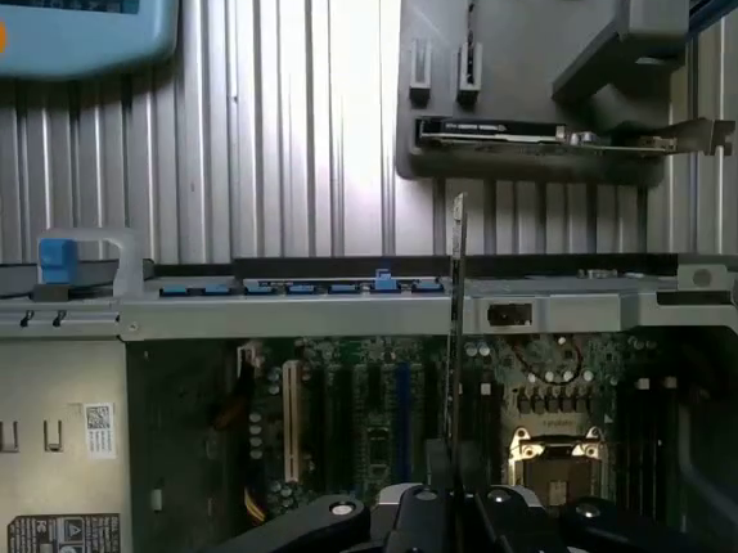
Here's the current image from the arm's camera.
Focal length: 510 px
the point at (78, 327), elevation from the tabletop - 167 millimetres
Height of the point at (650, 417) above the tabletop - 21 millimetres
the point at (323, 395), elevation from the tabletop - 21 millimetres
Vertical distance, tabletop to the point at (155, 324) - 168 millimetres
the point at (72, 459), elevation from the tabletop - 164 millimetres
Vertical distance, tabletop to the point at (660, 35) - 144 millimetres
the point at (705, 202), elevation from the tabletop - 0 millimetres
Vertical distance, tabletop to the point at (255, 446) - 23 millimetres
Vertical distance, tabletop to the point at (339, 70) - 0 millimetres
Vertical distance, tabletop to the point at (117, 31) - 38 millimetres
